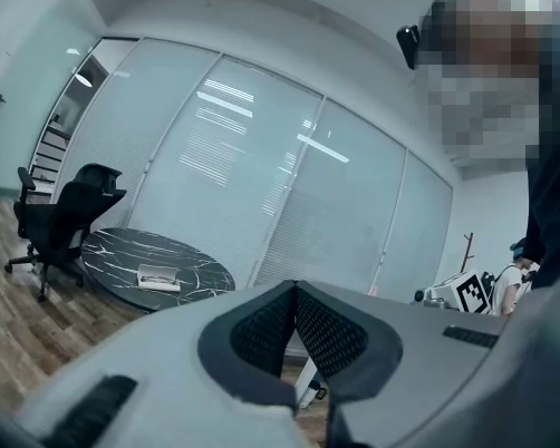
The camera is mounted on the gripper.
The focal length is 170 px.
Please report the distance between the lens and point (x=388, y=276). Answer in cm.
153.3 cm
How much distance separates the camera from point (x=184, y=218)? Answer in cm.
120.0 cm
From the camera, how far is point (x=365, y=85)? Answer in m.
1.373 m
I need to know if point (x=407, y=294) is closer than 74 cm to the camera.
No
